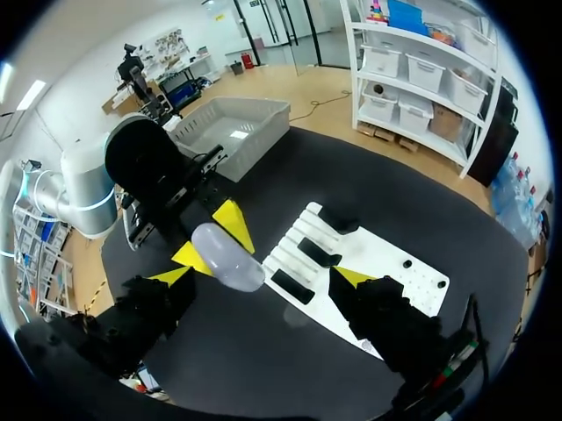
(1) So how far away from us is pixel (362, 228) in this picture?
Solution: approximately 270 millimetres
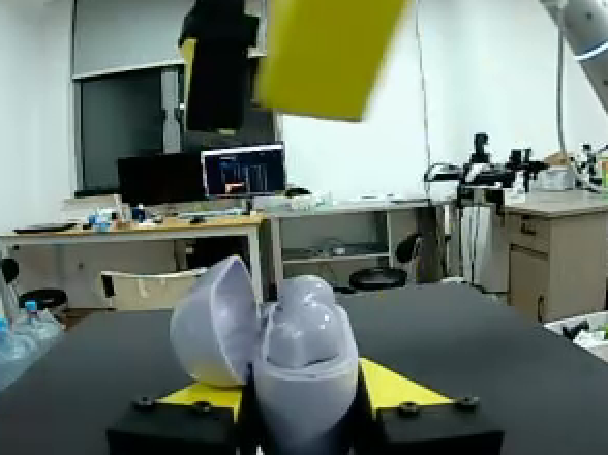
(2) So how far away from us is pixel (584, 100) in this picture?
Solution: approximately 2853 millimetres
